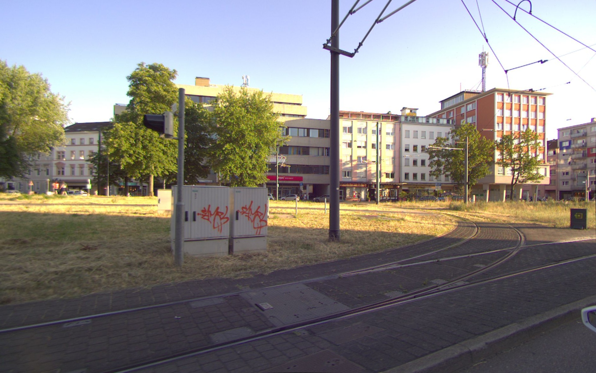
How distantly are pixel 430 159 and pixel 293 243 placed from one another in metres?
60.4

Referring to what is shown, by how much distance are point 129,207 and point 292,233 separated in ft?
34.1

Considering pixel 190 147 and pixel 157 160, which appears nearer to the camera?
pixel 157 160

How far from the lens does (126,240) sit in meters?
6.75

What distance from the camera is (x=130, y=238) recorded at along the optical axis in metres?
7.03

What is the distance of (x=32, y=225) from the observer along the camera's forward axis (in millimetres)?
8320

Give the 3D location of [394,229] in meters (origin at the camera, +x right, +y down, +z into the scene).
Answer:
(3.30, 1.38, 10.68)

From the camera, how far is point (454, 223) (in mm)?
14503

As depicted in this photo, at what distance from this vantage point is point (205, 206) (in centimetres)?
642

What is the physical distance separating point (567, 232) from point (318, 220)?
9.52m

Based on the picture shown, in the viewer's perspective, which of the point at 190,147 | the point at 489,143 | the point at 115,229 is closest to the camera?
the point at 115,229

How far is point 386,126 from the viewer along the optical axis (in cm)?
6550

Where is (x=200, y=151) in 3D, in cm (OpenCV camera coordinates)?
(-1548, -558, 4740)

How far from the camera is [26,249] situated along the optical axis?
551 cm

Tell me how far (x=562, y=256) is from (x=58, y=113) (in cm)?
6496

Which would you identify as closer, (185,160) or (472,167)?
(185,160)

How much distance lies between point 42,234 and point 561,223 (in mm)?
20126

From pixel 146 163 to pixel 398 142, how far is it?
49.9 metres

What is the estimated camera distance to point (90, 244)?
20.6 ft

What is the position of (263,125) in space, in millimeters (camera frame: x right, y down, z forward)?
(-5097, -8387, 41998)

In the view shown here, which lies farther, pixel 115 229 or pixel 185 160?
pixel 185 160

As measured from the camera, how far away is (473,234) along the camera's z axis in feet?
35.9

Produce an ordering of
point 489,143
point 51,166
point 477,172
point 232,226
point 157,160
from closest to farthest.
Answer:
point 232,226 → point 157,160 → point 477,172 → point 489,143 → point 51,166
